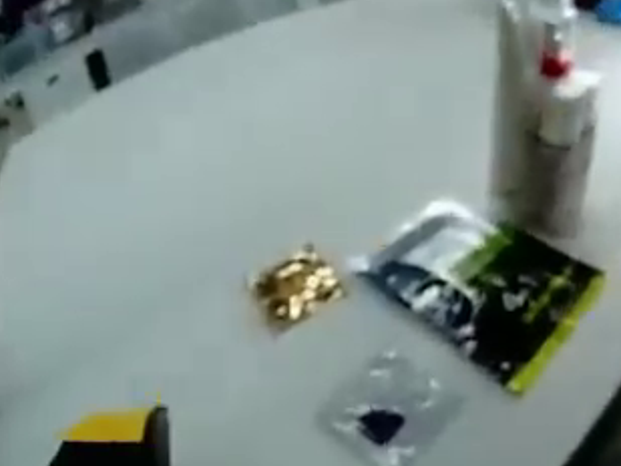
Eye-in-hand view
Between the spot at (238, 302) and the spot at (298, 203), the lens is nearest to the spot at (238, 302).
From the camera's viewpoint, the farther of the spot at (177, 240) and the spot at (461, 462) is the spot at (177, 240).
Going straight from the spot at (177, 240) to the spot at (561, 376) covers 34.6 cm.
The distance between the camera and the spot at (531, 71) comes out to 23.8 cm.
